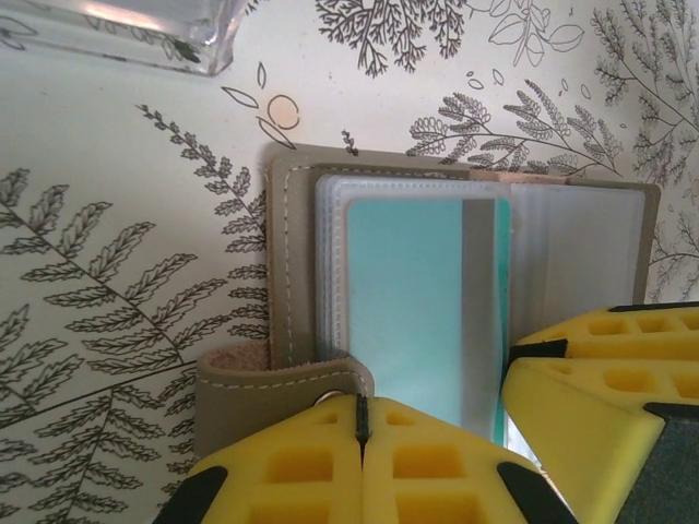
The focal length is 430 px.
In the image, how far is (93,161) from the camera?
0.074 m

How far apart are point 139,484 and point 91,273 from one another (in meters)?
0.043

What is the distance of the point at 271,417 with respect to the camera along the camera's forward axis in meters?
0.084

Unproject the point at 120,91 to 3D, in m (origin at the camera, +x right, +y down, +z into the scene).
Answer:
(-0.042, -0.031, 0.075)

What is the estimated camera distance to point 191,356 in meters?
0.086

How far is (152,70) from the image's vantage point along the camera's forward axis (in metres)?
0.078

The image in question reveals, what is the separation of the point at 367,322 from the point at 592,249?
0.326 feet

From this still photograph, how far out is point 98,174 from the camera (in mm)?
75

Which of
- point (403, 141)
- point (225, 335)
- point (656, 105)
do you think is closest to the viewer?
point (225, 335)

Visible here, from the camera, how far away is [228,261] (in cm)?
8.9

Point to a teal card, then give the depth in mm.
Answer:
[410,300], 103 mm

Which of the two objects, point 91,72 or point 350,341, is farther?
point 350,341

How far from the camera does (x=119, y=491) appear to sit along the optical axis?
0.081 meters

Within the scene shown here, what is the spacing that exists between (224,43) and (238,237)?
39mm

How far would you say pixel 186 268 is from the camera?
0.276 ft

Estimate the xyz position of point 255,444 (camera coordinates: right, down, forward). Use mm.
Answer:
(-16, 30, 70)

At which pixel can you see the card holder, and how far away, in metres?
(292, 235), 0.091 metres

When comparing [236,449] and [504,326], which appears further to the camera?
[504,326]
